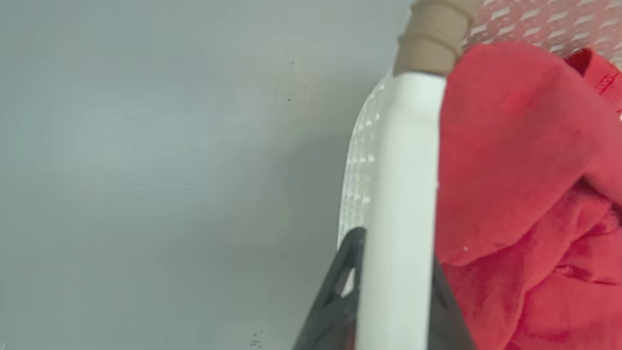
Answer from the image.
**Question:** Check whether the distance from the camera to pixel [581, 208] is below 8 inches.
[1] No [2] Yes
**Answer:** 2

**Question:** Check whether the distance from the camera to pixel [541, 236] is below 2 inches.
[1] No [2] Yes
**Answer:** 1

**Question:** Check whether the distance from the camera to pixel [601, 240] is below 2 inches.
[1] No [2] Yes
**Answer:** 1

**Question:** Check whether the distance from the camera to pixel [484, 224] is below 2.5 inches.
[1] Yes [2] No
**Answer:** 2

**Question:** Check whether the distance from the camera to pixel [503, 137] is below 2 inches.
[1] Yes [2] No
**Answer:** 2

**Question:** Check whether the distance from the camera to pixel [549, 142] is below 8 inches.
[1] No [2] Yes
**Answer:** 2

